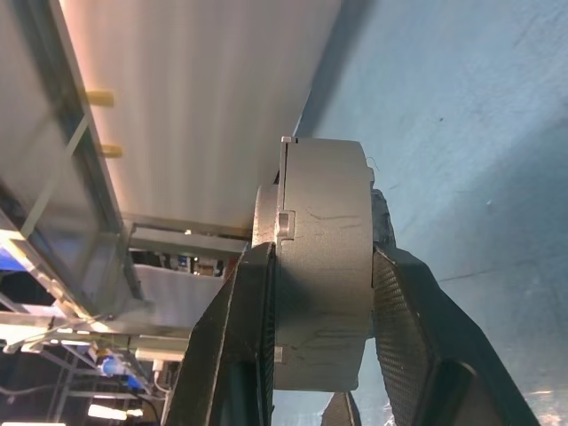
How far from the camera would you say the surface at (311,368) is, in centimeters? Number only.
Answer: 9.8
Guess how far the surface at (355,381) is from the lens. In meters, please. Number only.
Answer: 0.100
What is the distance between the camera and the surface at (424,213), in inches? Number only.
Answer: 9.2
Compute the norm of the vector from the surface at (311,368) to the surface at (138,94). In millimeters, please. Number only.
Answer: 683
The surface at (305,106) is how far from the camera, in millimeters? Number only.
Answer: 673
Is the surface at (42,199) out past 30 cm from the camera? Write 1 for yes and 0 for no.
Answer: 1
